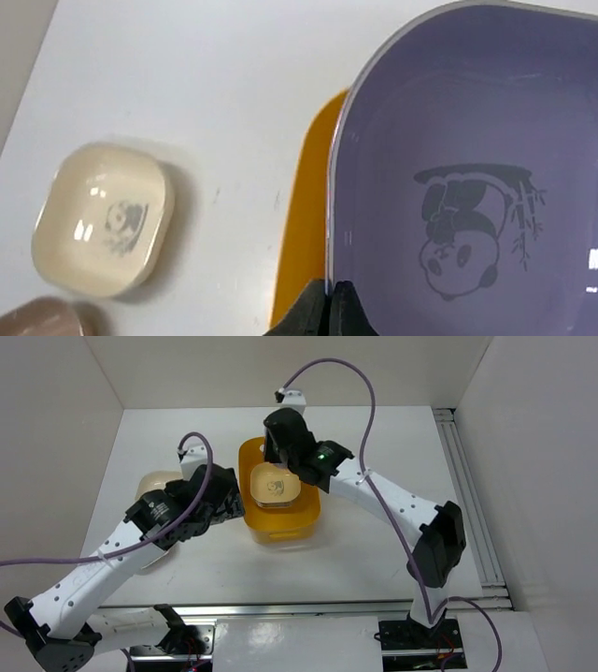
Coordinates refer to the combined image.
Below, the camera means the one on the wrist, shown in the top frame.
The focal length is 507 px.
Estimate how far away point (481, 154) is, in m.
0.170
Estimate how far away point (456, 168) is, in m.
0.169
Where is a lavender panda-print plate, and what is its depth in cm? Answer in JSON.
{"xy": [533, 179], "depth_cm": 17.4}
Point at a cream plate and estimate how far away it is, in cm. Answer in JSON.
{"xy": [106, 219], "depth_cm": 51.4}
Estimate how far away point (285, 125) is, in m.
0.476
